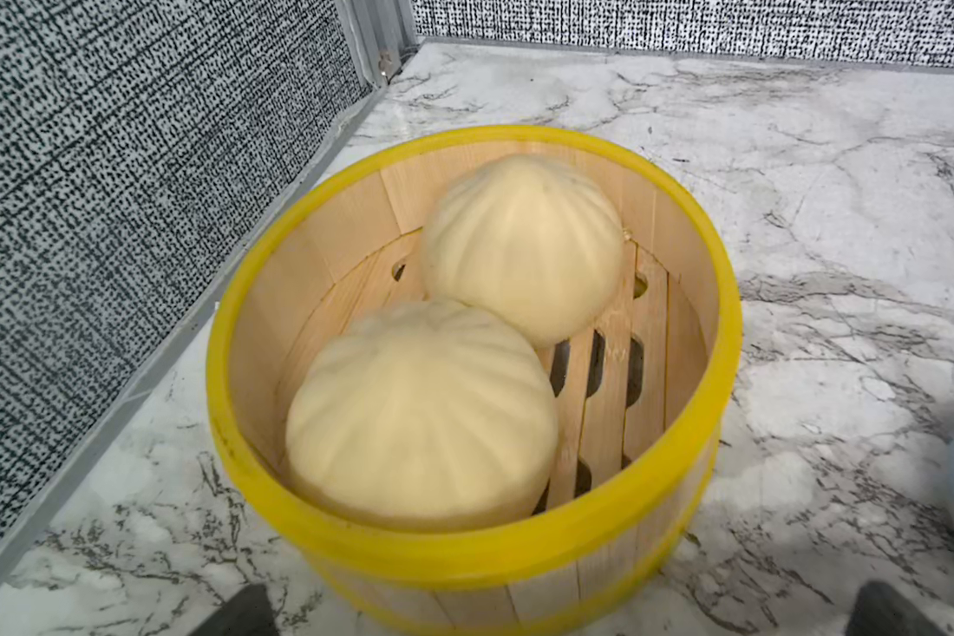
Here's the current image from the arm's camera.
Query: The yellow steamer basket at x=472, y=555: still ahead of the fingertips after they advance 50 millimeters in the direction they face? (Y/N)
Result: N.
Query: What lateral offset separates the yellow steamer basket from the gripper's fingertips in millimetres?
Result: Left 16 millimeters.
